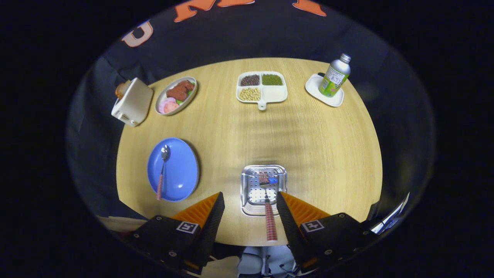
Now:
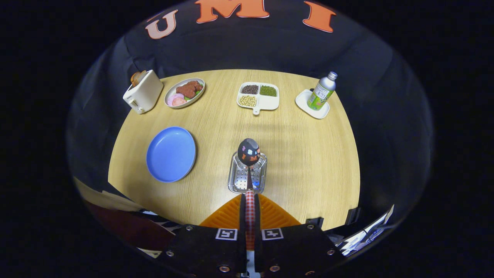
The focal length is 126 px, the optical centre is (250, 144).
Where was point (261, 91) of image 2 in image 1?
[263, 81]
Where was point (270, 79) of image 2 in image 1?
[271, 66]
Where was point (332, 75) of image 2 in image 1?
[346, 57]
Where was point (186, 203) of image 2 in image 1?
hidden
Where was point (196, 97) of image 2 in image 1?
[189, 98]
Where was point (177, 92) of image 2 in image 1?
[168, 96]
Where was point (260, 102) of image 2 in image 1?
[265, 94]
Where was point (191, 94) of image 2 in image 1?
[183, 96]
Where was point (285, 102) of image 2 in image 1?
[294, 91]
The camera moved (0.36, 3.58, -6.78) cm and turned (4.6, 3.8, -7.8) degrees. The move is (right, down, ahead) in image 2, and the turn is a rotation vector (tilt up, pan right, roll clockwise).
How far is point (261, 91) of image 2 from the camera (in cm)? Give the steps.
Same point in image 1: (263, 81)
Lens distortion: too large to triangulate
Depth by eye: about 45.4 cm
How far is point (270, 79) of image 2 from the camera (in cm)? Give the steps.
Same point in image 1: (271, 66)
Lens distortion: too large to triangulate
Depth by eye: about 51.5 cm
